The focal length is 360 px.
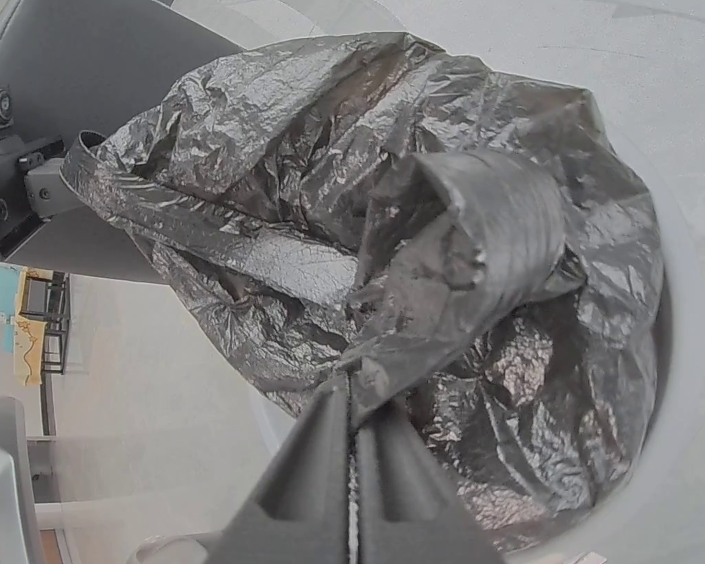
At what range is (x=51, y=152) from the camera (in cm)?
20.4

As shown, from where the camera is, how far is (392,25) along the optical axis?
47.1 cm

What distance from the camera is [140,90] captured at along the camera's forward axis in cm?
23.3

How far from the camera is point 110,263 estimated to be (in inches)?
12.93
